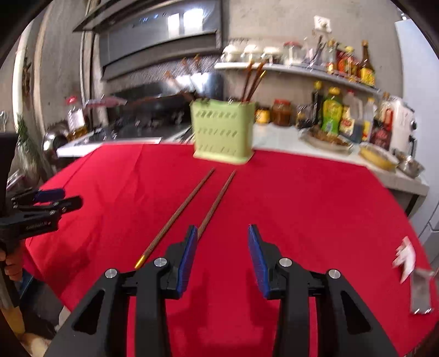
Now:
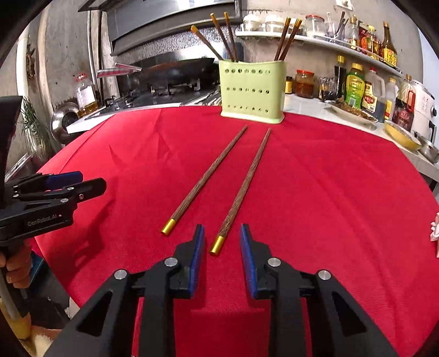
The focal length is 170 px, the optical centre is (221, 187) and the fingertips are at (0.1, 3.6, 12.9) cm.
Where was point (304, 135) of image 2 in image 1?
[269, 173]
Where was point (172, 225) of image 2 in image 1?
[144, 259]
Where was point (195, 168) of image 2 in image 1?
[164, 210]
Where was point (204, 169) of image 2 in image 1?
[171, 212]
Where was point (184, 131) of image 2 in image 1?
[160, 171]
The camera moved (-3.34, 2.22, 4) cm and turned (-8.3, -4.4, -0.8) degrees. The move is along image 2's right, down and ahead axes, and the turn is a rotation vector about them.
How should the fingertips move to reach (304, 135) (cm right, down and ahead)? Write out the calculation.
Match in image 1: (269, 173)
Lens distortion: too large to triangulate
Depth by eye ≈ 27.7 cm
Right of the camera ≈ 15.4 cm
Down from the camera ≈ -9.7 cm
Offset = (right, down, depth) - fingertips = (15.4, -9.7, 27.7) - (0.1, 3.6, 12.9) = (15.3, -13.3, 14.8) cm
Would closing now pinch that exact spot? no
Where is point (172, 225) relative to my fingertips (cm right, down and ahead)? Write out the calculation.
Match in image 1: (144, 259)
Lens distortion: too large to triangulate
Depth by eye ≈ 14.0 cm
Right of the camera ≈ -4.3 cm
Down from the camera ≈ 3.2 cm
Offset = (right, down, depth) - fingertips = (-4.3, 3.2, 14.0) - (0.1, 3.6, 12.9) = (-4.4, -0.4, 1.1) cm
Would closing now pinch that exact spot? maybe
